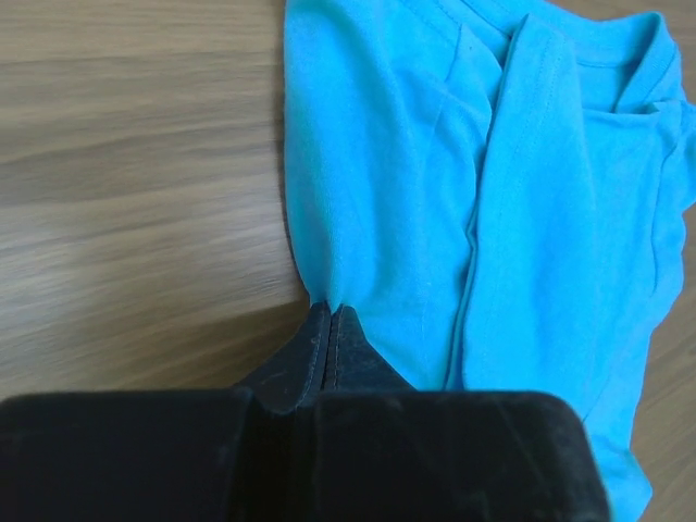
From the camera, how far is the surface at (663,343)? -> 0.26 metres, roughly.
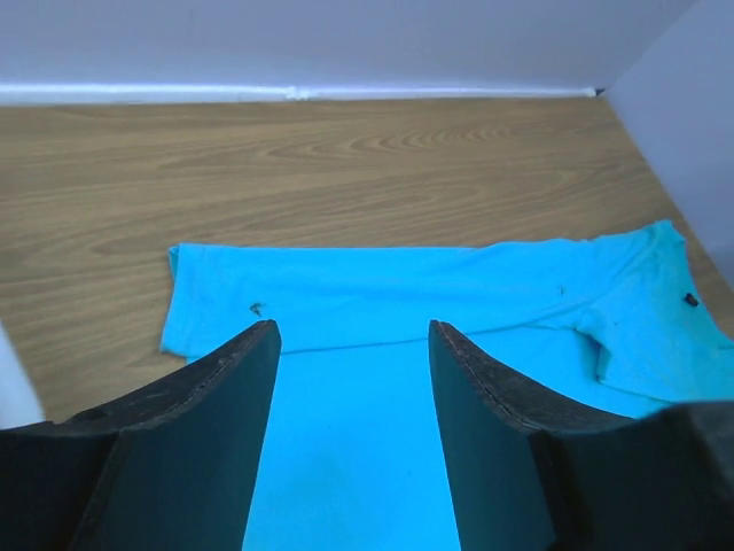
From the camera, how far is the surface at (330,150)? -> 0.46 metres, roughly.
